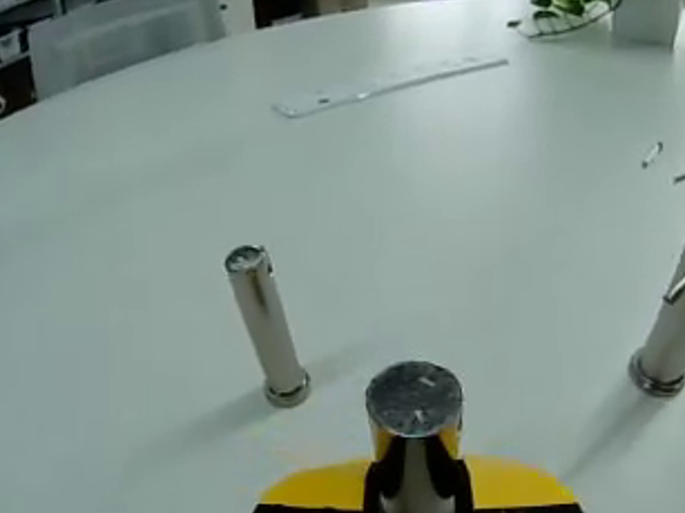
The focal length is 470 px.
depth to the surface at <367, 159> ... 32.8 centimeters
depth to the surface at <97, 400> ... 17.9 centimeters
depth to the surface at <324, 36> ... 74.4 centimeters
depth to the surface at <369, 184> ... 29.8 centimeters
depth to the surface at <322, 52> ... 64.5 centimeters
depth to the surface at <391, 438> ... 8.8 centimeters
